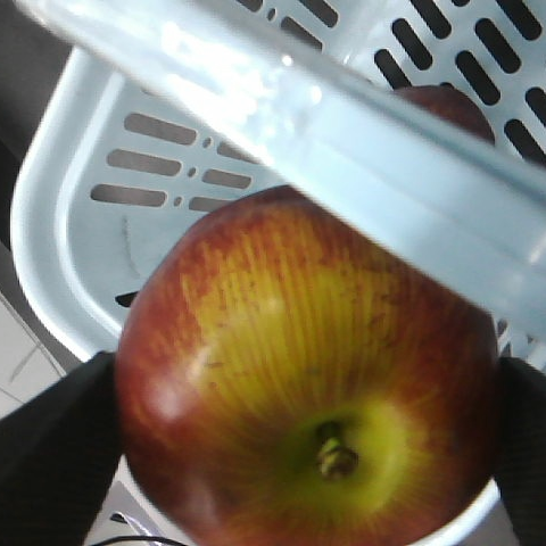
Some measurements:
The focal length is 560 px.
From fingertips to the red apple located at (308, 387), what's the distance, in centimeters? 3.1 cm
